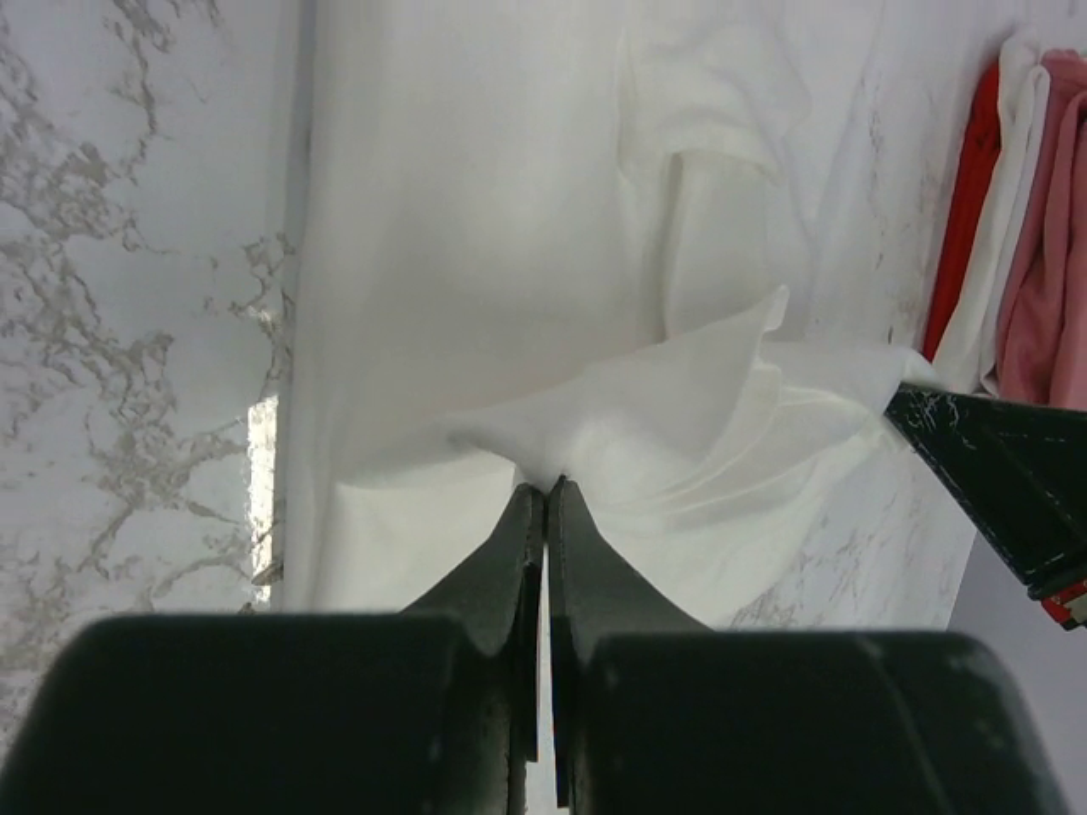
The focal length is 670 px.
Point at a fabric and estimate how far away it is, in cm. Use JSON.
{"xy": [979, 153], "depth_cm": 38.1}
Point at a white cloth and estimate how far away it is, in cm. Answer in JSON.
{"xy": [963, 360], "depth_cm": 40.3}
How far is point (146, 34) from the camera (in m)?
0.142
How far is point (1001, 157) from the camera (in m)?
0.368
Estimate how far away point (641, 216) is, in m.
0.242
